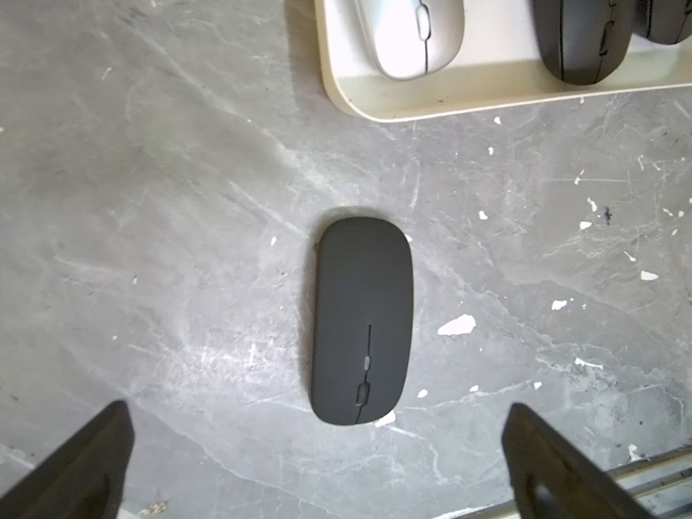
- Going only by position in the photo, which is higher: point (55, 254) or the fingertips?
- Point (55, 254)
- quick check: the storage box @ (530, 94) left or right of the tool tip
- Right
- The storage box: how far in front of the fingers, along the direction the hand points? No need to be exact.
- Roughly 7 in
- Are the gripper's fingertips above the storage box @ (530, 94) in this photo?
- No
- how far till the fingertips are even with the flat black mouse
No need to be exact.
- Roughly 4 in
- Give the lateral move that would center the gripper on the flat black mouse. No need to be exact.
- Right 1 in
